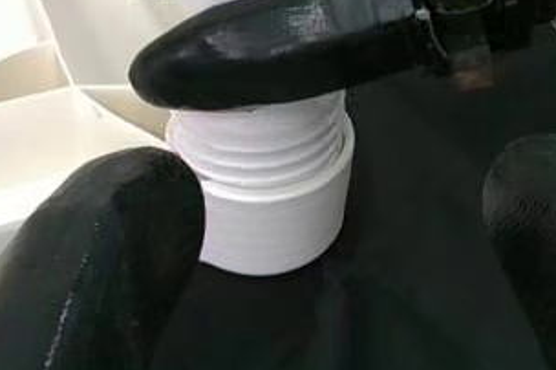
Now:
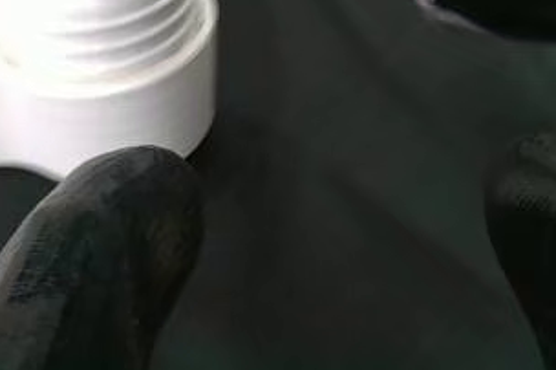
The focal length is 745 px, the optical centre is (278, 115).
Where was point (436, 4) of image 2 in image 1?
moved
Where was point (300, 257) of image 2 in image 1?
out of view
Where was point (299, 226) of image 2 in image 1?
out of view
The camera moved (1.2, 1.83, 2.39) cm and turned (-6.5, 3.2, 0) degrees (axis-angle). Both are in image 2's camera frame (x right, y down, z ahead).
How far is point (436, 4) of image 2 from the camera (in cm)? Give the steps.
Same point in image 1: it moved, so can't triangulate
Depth by eye ≈ 7.0 cm
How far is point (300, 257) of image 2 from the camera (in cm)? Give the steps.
Same point in image 1: out of view, so can't triangulate
Depth by eye ≈ 17.7 cm
